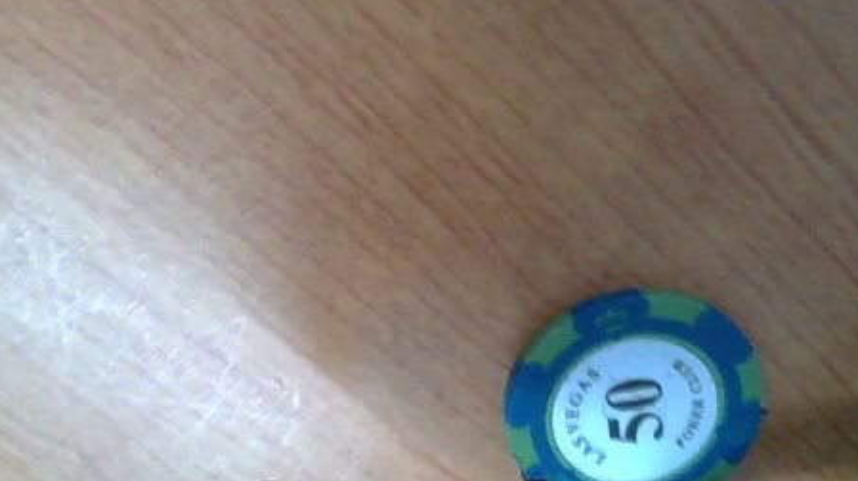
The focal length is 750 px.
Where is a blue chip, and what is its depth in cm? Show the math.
Pixel: (633, 397)
Edge pixels: (507, 409), (763, 395)
Span in pixels = sqrt((763 - 507)**2 + (409 - 395)**2) = 256 px
Physical span ~ 4.0 cm
Distance = focal length * physical span / span in pixels = 750 * 4.0 / 256 = 11.7 cm
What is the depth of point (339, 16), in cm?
9.8
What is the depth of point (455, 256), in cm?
10.9
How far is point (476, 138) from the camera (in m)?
0.103
